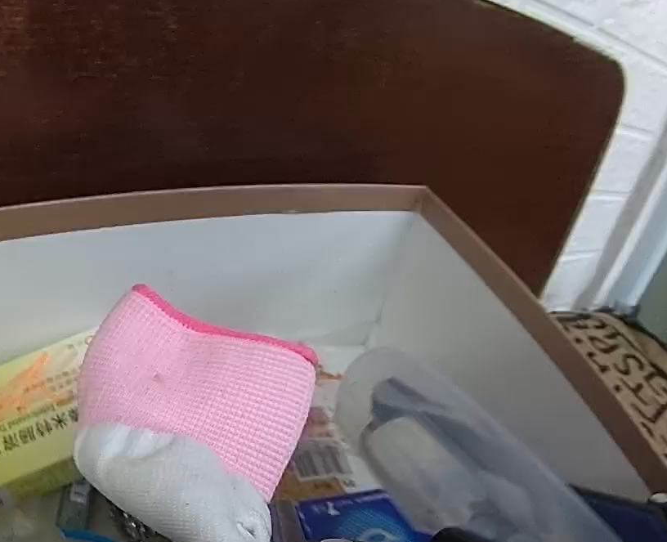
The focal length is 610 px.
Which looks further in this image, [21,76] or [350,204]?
[350,204]

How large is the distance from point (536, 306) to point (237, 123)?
15.8 centimetres

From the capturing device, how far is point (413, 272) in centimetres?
34.2

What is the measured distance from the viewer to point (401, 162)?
1.106 ft

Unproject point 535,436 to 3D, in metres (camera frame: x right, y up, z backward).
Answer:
(0.098, -0.075, -0.273)

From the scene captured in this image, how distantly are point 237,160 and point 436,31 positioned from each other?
0.409 ft

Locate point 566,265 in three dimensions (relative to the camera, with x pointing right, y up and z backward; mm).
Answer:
(252, 13, -630)

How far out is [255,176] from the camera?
292mm

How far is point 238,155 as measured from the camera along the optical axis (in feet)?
0.920

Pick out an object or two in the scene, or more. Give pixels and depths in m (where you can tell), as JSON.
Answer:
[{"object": "blue packet", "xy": [356, 527]}, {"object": "glove", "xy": [201, 421], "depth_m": 0.151}]

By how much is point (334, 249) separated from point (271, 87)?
94 millimetres

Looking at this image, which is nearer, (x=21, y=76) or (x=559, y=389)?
(x=21, y=76)

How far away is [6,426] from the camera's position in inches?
9.07

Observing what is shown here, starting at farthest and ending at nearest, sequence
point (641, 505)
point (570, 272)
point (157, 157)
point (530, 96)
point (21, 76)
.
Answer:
point (570, 272)
point (530, 96)
point (157, 157)
point (21, 76)
point (641, 505)

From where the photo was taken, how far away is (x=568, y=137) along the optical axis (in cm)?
40.6

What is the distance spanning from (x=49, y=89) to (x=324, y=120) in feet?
0.434

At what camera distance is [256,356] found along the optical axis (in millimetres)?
168

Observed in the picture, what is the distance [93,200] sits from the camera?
0.776 feet
